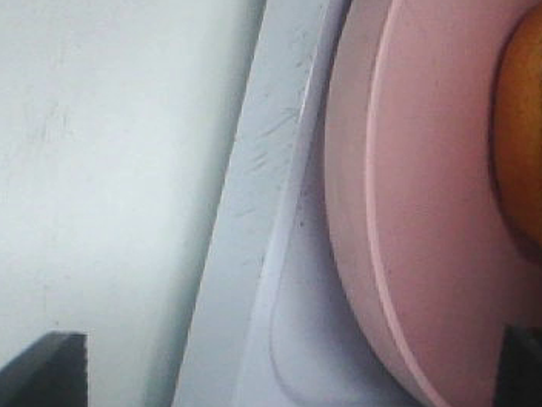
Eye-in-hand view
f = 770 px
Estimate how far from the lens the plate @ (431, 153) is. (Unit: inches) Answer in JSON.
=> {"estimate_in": 10.2}
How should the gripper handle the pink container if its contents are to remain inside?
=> It should grip the rim gently and keep the container upright and level while moving it.
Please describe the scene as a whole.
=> A pink container with a curved rim occupies the right side of the view, with a rounded orange object partly visible inside it. To its left runs a pale grey raised edge with dark scuff marks, and beyond that lies a plain whitish surface. Dark, blurred shapes, probably the gripper's fingers, appear in the two lower corners.
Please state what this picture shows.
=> The picture shows a close view of part of a pink, round-edged container holding an orange object, beside a pale, scuffed raised edge.
